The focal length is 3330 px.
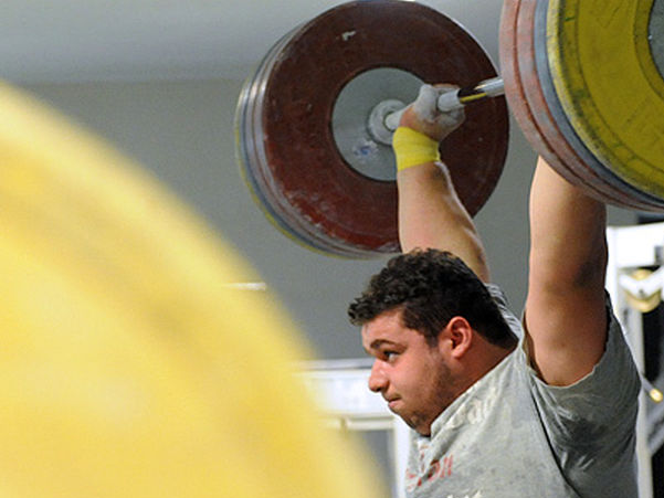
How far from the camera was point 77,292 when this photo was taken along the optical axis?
868mm

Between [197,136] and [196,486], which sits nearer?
[196,486]

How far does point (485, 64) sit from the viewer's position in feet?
20.9

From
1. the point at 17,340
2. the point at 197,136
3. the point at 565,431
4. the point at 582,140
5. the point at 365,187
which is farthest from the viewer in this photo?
the point at 197,136

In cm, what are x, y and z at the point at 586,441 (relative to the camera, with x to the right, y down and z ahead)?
(34, 25, 440)

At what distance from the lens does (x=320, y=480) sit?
0.88 metres

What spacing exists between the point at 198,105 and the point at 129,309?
508 inches

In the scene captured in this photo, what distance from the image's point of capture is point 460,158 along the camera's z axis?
6330 mm

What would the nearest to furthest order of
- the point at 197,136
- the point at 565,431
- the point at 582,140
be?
the point at 582,140, the point at 565,431, the point at 197,136

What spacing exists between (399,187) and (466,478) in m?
1.44

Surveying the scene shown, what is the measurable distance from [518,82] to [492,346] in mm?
1024

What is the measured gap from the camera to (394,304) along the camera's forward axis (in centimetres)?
494

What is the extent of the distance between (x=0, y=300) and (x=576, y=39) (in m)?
2.94

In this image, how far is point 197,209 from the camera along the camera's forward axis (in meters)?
13.7

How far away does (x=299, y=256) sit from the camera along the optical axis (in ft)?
45.5

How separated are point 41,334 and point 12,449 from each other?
1.3 inches

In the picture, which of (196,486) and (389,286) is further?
(389,286)

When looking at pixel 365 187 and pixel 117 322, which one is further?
pixel 365 187

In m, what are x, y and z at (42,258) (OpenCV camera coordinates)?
(-0.08, 0.00, 0.87)

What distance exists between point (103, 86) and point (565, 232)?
31.9 feet

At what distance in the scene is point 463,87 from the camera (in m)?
6.21

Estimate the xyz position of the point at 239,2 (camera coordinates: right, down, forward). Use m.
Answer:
(-0.30, -0.81, 10.93)

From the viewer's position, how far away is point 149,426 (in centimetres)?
86
